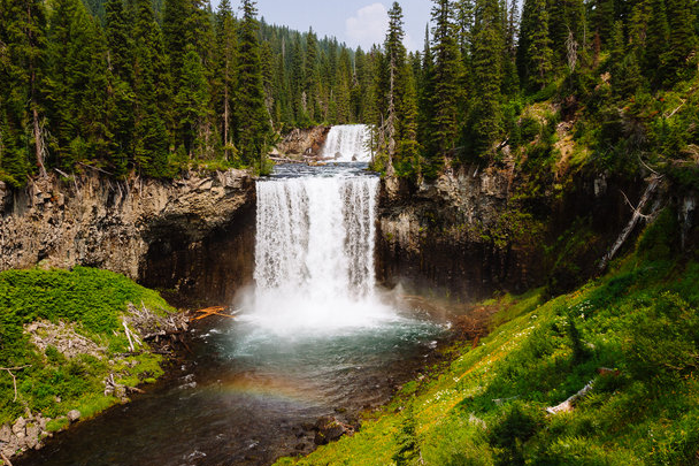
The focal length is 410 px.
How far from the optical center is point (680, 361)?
6.85m

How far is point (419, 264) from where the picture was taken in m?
37.6

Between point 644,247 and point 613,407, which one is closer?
point 613,407

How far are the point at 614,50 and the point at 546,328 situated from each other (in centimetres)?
2877

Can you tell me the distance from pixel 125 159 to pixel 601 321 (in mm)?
32735

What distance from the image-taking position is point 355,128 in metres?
75.5

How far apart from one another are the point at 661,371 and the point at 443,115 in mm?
31884

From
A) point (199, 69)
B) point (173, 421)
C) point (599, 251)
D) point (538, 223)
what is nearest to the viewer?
point (173, 421)

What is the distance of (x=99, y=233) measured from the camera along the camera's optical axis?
29.9m

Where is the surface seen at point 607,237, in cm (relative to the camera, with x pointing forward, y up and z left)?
(2430, -23, -1477)

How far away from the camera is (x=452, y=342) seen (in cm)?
2669

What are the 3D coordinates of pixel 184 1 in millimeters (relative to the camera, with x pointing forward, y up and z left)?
(42051, 24769, 17740)

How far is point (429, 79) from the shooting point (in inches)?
1587

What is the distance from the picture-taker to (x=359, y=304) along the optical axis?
119 ft

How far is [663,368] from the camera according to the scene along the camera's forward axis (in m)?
7.38

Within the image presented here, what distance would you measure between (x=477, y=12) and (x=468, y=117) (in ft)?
99.5

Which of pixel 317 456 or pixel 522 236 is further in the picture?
pixel 522 236

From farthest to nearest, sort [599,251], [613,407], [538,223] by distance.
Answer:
[538,223] → [599,251] → [613,407]

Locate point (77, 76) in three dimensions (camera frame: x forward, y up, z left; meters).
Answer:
(28.52, 11.52, 20.04)

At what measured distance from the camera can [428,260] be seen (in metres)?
37.3

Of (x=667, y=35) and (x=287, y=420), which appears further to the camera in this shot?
(x=667, y=35)

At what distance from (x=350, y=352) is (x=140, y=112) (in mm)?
25062

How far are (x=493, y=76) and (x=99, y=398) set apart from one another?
120ft
